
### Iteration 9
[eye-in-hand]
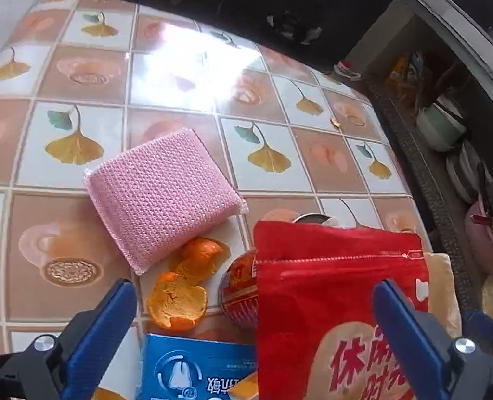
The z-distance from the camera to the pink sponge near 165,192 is twenty-one centimetres.

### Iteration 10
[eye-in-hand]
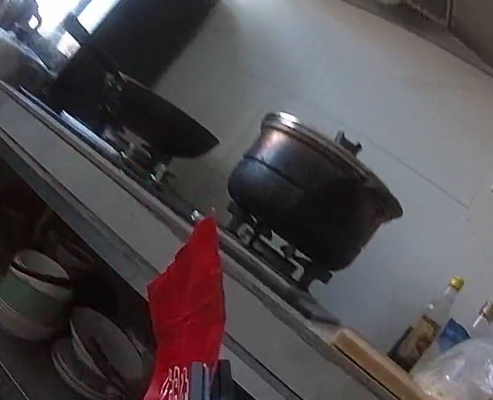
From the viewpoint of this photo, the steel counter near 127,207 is sixty-one centimetres away.
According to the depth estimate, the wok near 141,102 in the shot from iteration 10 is eighty-eight centimetres from the camera.

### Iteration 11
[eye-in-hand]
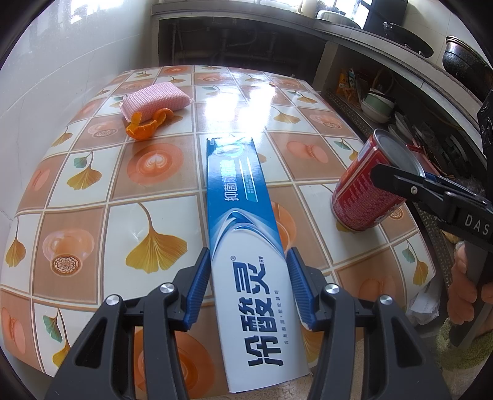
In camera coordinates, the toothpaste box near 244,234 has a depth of twelve centimetres.

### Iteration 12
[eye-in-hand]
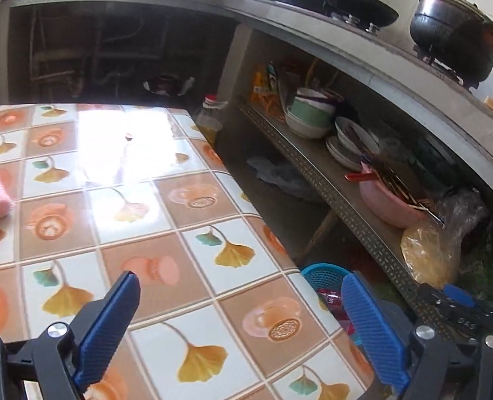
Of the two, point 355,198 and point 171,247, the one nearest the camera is point 171,247.
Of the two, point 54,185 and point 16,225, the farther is point 54,185.

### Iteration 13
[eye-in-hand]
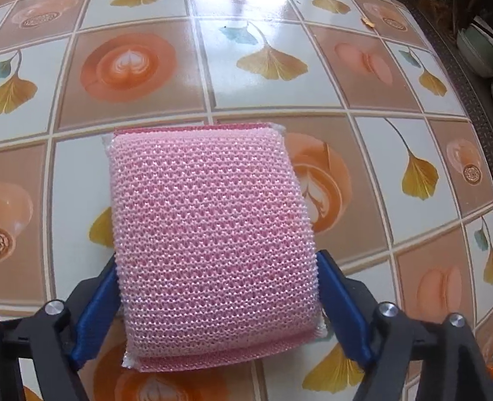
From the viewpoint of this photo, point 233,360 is nine centimetres away.
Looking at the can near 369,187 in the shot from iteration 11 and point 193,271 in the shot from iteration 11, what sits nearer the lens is point 193,271 in the shot from iteration 11.
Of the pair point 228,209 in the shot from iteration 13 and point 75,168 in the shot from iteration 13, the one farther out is point 75,168 in the shot from iteration 13.
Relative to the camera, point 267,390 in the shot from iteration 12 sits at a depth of twenty centimetres.
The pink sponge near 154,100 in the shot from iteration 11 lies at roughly twenty-one centimetres from the camera.
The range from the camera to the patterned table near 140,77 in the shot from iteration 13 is fifteen centimetres.
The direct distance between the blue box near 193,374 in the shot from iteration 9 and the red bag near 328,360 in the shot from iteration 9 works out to eight centimetres.
